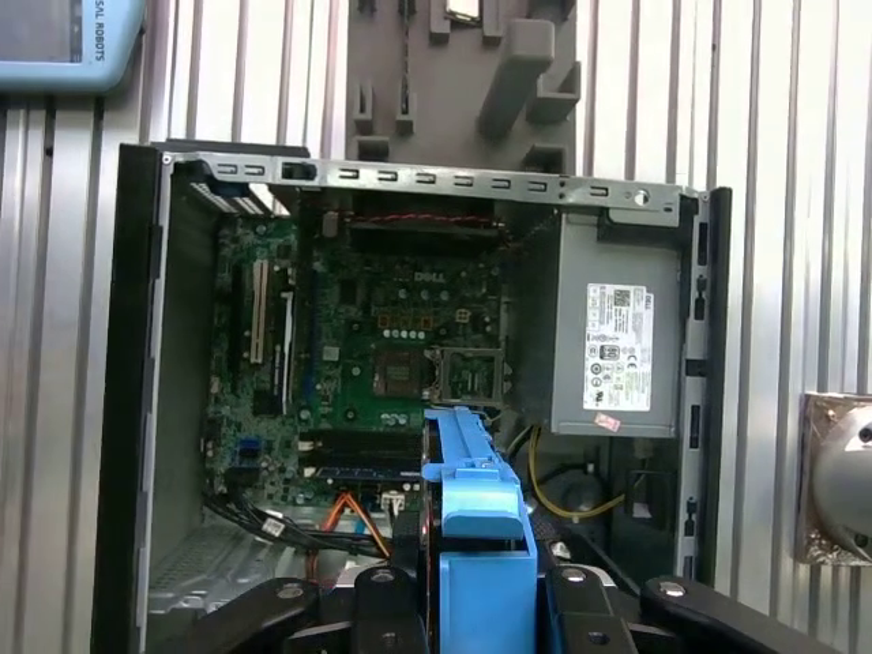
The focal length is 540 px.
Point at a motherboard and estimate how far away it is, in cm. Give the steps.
Position in the image: (344, 334)
Edges: (213, 351), (505, 372)
Span in the image = √((505 - 213)² + (372 - 351)²) = 293 px
Physical span ≈ 24.5 cm
Distance from the camera = focal length × physical span / span in the image = 540 × 24.5 / 293 = 45.2 cm
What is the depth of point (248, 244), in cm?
45.6
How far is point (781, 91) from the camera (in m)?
0.512
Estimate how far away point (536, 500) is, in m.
0.454
